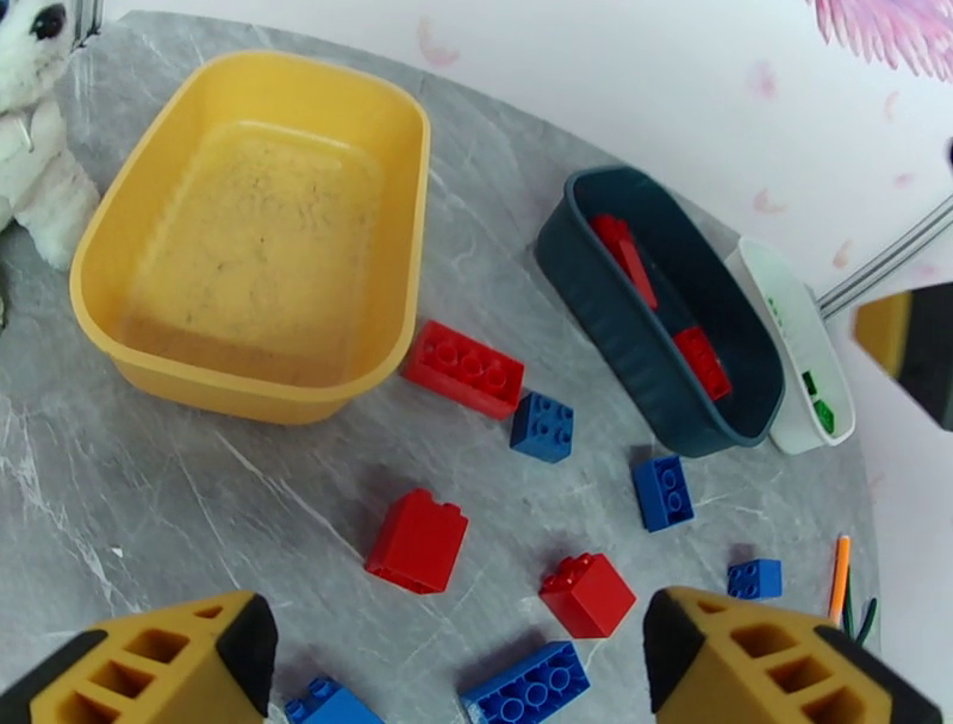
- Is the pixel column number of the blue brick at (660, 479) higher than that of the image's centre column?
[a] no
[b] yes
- b
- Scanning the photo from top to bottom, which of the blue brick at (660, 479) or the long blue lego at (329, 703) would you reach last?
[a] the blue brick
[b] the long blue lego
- b
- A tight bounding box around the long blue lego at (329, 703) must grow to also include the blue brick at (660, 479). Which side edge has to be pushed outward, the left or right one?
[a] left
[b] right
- b
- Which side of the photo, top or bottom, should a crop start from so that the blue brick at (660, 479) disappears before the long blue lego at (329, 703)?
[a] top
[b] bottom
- a
